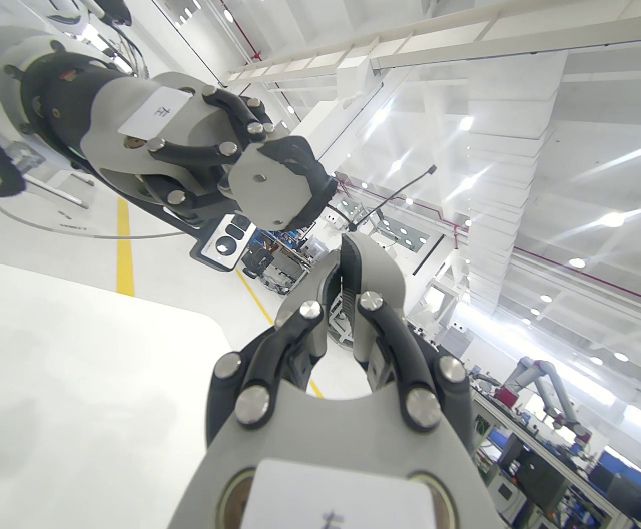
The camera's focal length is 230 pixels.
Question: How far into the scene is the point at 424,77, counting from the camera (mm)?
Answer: Its depth is about 3691 millimetres.

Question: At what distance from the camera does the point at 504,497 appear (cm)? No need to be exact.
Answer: It's 203 centimetres away.

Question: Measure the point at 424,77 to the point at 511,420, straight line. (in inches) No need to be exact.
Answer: Somewhere around 190 inches.

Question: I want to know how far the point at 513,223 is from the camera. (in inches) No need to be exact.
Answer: Around 170 inches.

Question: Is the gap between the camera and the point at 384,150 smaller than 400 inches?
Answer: Yes.

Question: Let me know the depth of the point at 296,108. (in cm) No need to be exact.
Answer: Its depth is about 660 centimetres.

